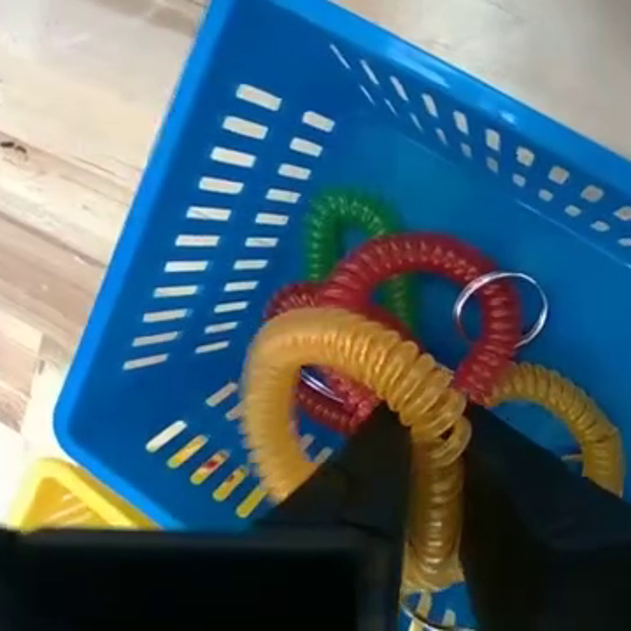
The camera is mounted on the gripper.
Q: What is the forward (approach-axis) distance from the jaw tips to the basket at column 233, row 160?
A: It's 33 millimeters.
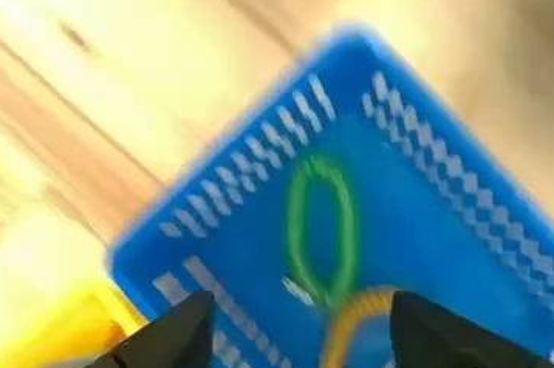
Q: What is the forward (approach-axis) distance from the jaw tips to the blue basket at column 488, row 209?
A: It's 60 millimeters.
